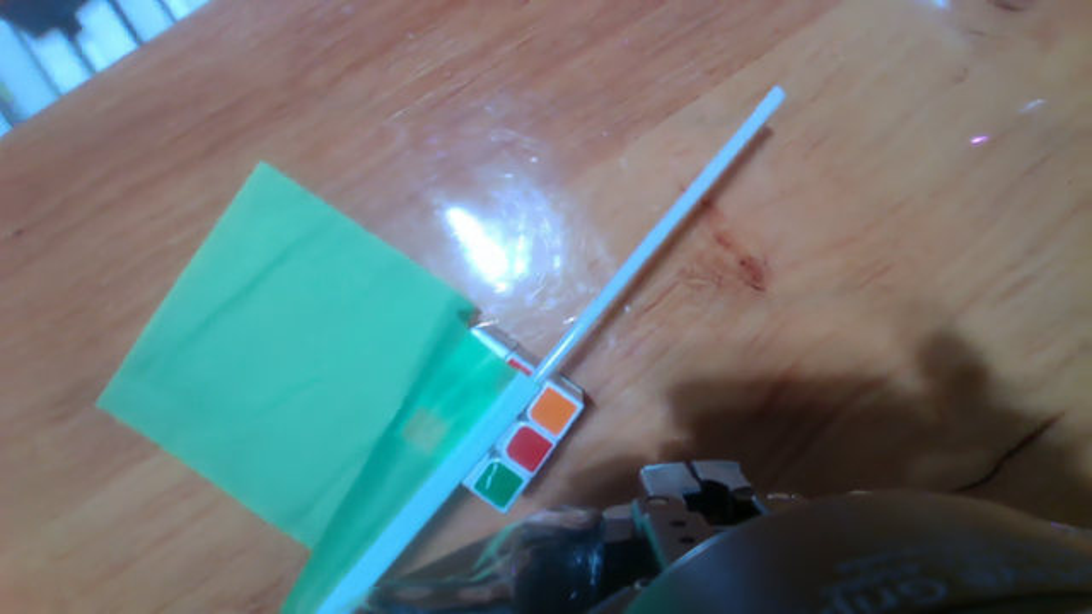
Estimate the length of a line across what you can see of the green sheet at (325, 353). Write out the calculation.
True size ~ 13.8 cm
Edge pixels: (230, 493), (396, 251)
Size in the image = sqrt((396 - 230)**2 + (493 - 251)**2) = 293 px
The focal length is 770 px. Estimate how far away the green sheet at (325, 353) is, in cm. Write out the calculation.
Distance = focal length * true size / size in the image = 770 * 13.8 / 293 = 36.3 cm
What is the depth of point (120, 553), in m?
0.365
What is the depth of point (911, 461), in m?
0.360
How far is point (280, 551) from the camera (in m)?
0.364
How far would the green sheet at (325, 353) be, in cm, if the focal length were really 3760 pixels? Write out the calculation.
Distance = focal length * true size / size in the image = 3760 * 13.8 / 293 = 177.1 cm
